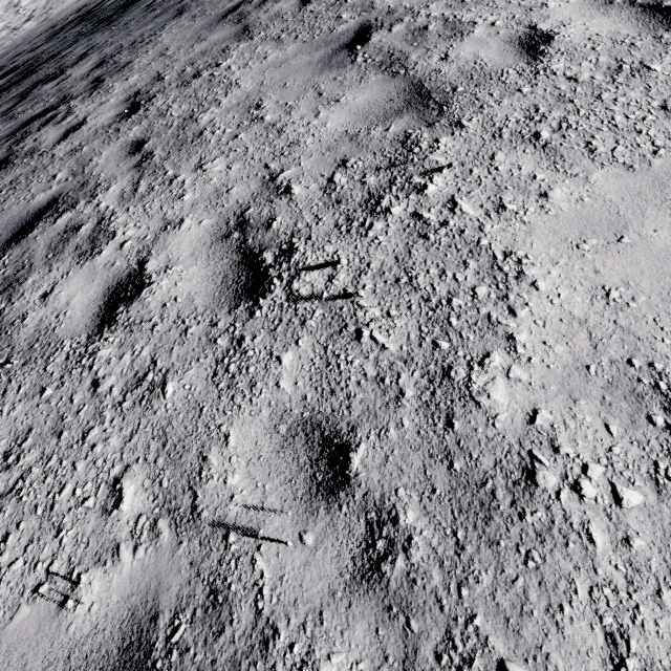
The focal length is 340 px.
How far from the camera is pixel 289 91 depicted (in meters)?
3.58

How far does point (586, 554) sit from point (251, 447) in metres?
1.43

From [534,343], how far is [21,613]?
2.67 m

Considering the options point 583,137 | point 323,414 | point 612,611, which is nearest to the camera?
point 612,611

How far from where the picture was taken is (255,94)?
147 inches

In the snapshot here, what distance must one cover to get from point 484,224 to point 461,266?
36cm

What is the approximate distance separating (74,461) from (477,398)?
2.16 metres

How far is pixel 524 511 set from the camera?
4.29 feet

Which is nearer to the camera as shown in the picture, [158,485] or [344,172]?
[158,485]

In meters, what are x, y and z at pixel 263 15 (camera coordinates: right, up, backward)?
(-1.16, 5.16, -5.40)

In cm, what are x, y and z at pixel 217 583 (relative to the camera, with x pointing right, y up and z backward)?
(-50, -105, -142)

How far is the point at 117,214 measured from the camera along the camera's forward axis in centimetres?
310

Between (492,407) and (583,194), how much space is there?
1507 millimetres

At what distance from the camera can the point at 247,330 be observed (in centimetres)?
206

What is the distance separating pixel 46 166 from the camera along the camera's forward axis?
13.9 ft

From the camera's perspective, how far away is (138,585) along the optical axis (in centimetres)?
147

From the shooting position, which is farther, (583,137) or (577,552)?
(583,137)

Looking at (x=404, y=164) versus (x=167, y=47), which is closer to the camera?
(x=404, y=164)

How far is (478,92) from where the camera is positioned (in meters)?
2.80

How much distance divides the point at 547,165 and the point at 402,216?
3.29 feet

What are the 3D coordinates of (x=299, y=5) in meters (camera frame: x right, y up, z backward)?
(-0.56, 5.09, -5.18)

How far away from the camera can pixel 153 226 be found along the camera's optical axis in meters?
2.86

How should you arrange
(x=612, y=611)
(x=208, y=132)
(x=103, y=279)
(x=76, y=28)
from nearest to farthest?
(x=612, y=611) < (x=103, y=279) < (x=208, y=132) < (x=76, y=28)
